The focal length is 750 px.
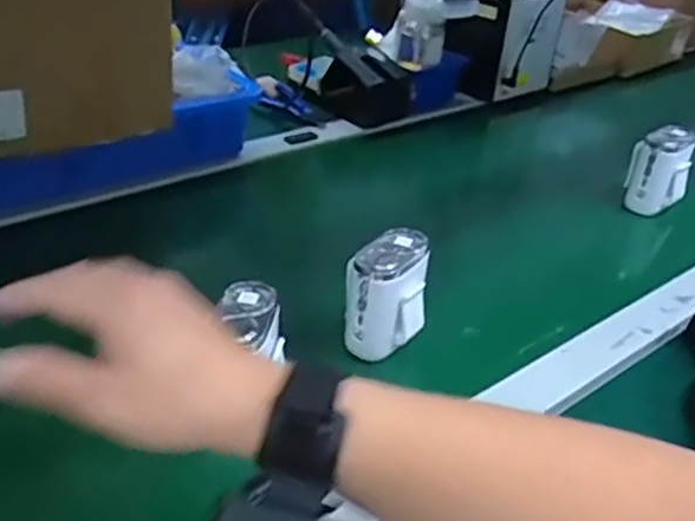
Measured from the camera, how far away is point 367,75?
35.69 inches

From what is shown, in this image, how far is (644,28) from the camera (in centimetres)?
120.0

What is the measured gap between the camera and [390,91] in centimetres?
97.0

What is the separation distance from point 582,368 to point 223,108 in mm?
436

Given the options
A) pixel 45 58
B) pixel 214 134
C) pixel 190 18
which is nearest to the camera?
pixel 45 58

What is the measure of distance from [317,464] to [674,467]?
0.16m

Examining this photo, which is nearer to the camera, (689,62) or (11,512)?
(11,512)

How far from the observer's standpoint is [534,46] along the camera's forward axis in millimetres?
1038

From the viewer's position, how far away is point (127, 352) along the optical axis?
31.9cm

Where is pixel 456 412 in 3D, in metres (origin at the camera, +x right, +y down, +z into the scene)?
(0.049, 0.068, 0.336)

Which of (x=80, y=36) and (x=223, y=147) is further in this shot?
(x=223, y=147)

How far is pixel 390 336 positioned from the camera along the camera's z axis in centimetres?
55.7

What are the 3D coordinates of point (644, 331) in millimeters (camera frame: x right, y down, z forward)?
(245, 58, 619)

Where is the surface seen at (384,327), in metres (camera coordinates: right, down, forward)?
(0.027, 0.049, 0.551)

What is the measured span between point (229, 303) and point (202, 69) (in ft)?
1.27

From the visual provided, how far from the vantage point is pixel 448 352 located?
581mm

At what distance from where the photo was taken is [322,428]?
12.46 inches

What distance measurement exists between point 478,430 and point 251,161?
582mm

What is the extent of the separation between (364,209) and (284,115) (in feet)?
0.51

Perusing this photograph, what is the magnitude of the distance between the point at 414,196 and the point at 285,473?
653mm

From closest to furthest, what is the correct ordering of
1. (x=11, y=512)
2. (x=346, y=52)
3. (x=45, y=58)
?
(x=11, y=512) < (x=45, y=58) < (x=346, y=52)

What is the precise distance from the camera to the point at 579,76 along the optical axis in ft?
3.74

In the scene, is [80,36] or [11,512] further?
[80,36]
